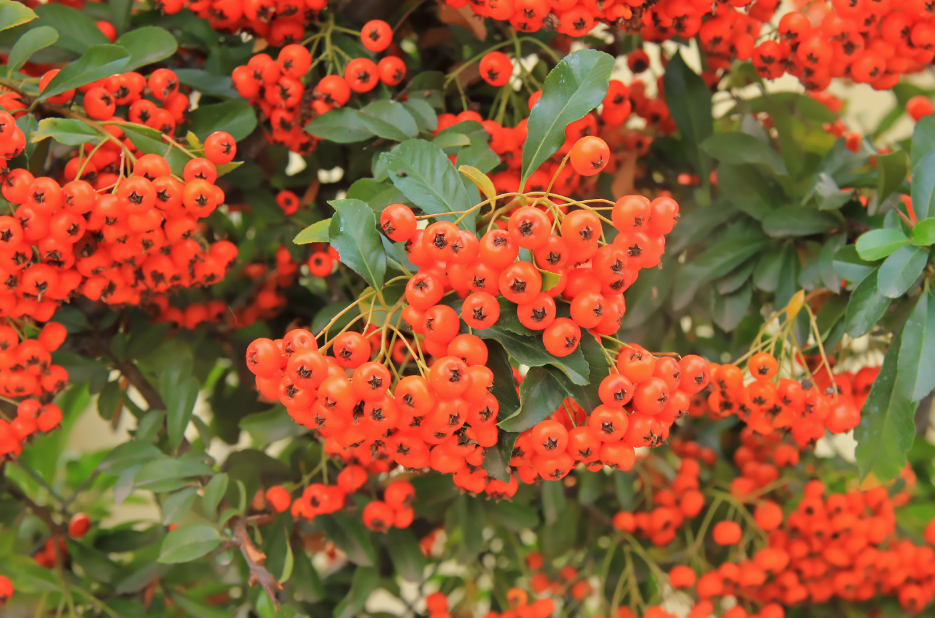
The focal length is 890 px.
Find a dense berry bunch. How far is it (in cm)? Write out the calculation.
Location: (317, 95)
Edges: (254, 104), (399, 57)
Apparent size = √((399 - 254)² + (104 - 57)²) = 152 px
Real size ≈ 3.4 cm
Distance = focal length · real size / apparent size = 890 · 3.4 / 152 = 19.9 cm
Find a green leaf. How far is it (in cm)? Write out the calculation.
Location: (885, 422)
Edges: (880, 480), (897, 335)
Apparent size = √((897 - 880)² + (480 - 335)²) = 146 px
Real size ≈ 3.1 cm
Distance = focal length · real size / apparent size = 890 · 3.1 / 146 = 18.9 cm
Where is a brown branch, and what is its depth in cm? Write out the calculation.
Location: (255, 562)
Edges: (234, 522), (278, 608)
Apparent size = √((278 - 234)² + (608 - 522)²) = 97 px
Real size ≈ 2.0 cm
Distance = focal length · real size / apparent size = 890 · 2.0 / 97 = 18.4 cm
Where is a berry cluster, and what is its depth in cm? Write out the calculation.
Location: (612, 419)
Edges: (517, 473), (706, 363)
Apparent size = √((706 - 517)² + (473 - 363)²) = 219 px
Real size ≈ 3.8 cm
Distance = focal length · real size / apparent size = 890 · 3.8 / 219 = 15.4 cm
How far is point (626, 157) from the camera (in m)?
0.234
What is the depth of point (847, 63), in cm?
19.6
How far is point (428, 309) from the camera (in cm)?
14.8
